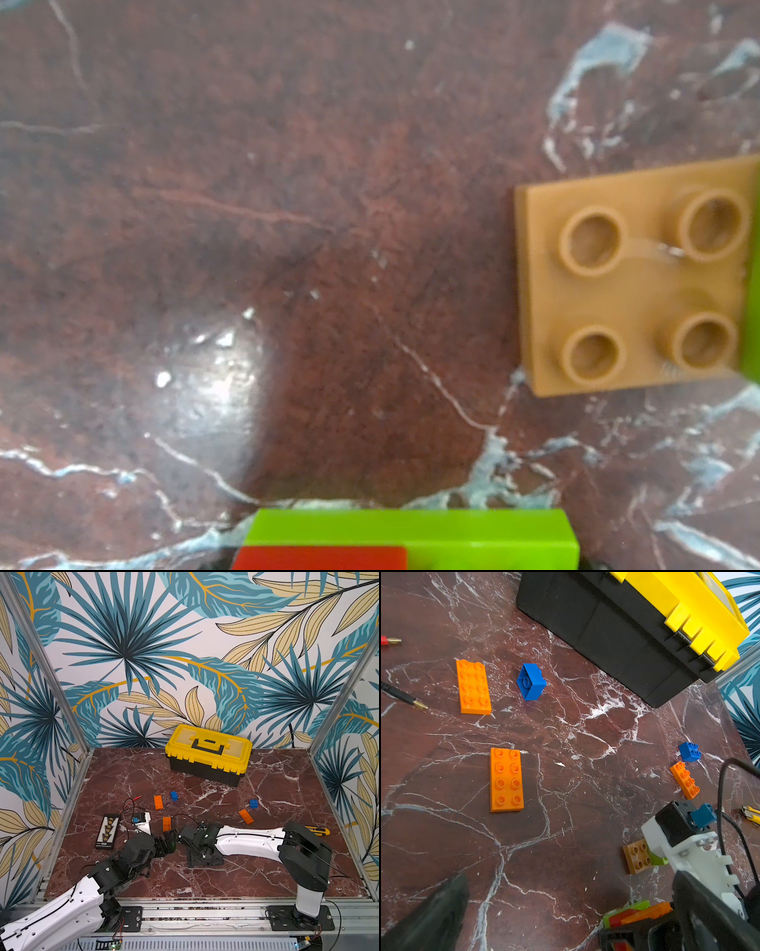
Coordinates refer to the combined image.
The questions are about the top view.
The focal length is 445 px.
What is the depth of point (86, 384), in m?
0.087
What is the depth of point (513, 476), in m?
0.090
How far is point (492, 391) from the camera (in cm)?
8.4
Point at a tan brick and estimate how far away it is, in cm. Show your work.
Position in the image: (636, 276)
Endpoints: (631, 171), (655, 384)
Size in pixels = √((655 - 631)² + (384 - 171)²) = 214 px
Physical size ≈ 3.1 cm
Depth = focal length · physical size / size in pixels = 445 · 3.1 / 214 = 6.4 cm
